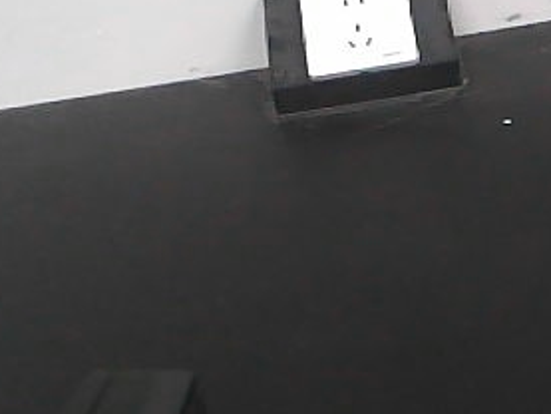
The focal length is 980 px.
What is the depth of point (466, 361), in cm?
51.6
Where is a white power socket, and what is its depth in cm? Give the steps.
Position in the image: (357, 18)
Endpoints: (302, 33), (410, 15)
Apparent size = √((410 − 302)² + (33 − 15)²) = 109 px
True size ≈ 8.5 cm
Depth = focal length × true size ÷ apparent size = 980 × 8.5 ÷ 109 = 76.4 cm
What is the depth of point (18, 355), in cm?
56.5
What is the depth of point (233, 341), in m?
0.552
